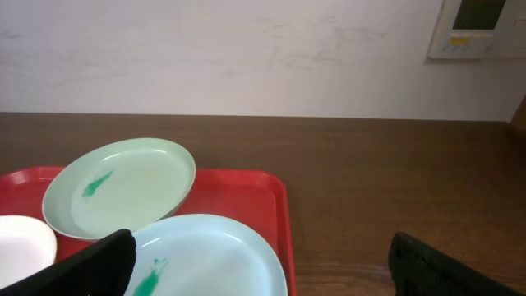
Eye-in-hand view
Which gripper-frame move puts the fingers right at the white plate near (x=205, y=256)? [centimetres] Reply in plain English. About 6.0cm left, 15.3cm down and 13.8cm forward.
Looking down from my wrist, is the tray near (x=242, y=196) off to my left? yes
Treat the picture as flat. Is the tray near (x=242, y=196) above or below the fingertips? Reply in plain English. In the picture, the tray near (x=242, y=196) is above the fingertips.
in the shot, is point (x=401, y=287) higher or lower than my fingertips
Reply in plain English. In the shot, point (x=401, y=287) appears lower than the fingertips.
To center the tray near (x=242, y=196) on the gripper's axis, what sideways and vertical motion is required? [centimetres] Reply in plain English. Move the gripper 2.8cm left and 14.9cm down.
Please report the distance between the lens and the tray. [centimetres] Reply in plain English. Maybe 37.8cm.
